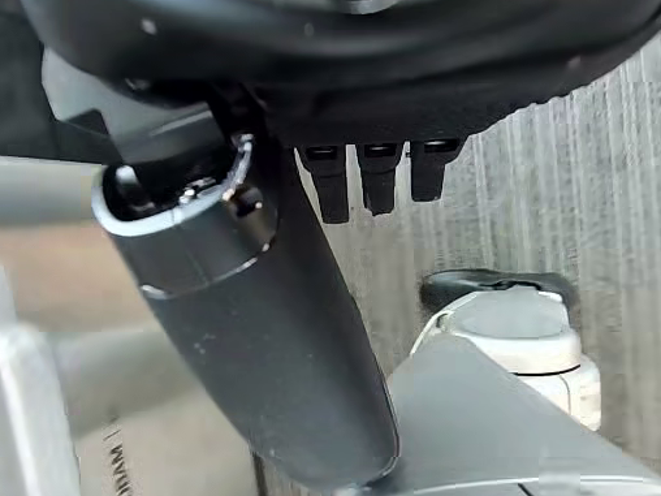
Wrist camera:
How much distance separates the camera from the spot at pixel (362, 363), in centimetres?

8.9

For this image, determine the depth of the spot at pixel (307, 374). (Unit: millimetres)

78

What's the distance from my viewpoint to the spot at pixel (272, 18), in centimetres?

4.7

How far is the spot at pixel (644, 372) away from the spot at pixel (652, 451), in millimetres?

108

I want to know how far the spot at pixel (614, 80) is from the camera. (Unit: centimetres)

49.4

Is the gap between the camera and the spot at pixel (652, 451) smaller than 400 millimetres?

no

